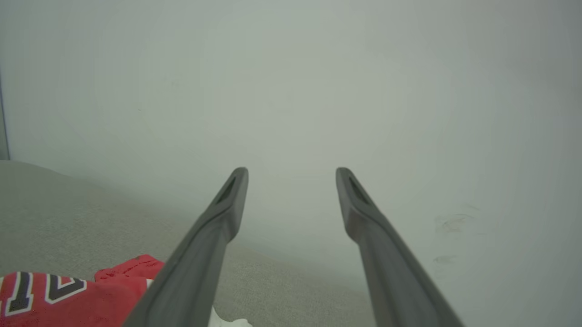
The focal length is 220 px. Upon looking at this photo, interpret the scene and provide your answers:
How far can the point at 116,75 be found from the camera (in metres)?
0.61

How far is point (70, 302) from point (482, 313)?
800 mm

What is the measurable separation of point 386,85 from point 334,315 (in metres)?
0.44

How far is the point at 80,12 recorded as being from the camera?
0.59m

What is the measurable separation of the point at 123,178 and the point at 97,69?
32.4cm

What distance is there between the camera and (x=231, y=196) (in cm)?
8.9

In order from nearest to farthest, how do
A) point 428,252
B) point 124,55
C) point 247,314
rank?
point 247,314 → point 428,252 → point 124,55

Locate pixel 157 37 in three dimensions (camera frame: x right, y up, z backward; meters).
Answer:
(-0.340, 0.320, -0.559)

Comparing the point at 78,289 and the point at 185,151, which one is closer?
the point at 78,289

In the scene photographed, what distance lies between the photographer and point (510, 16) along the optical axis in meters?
0.40

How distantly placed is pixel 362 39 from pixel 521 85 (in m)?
0.33

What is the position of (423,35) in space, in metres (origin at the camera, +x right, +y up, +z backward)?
(0.271, 0.254, -0.438)

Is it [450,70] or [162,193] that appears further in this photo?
[162,193]

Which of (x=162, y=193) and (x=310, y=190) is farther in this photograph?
(x=162, y=193)

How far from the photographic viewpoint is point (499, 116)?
43.7cm

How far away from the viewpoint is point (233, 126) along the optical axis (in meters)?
0.56

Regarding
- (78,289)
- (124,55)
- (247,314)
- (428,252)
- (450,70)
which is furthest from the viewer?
(124,55)

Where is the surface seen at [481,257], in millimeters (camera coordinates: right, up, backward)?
(451, -227, -499)

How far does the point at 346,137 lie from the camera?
51.0cm

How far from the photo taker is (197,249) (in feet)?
0.22

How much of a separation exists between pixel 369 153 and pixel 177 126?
1.640 feet

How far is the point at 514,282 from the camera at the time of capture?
496mm

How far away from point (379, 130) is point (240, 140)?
334mm
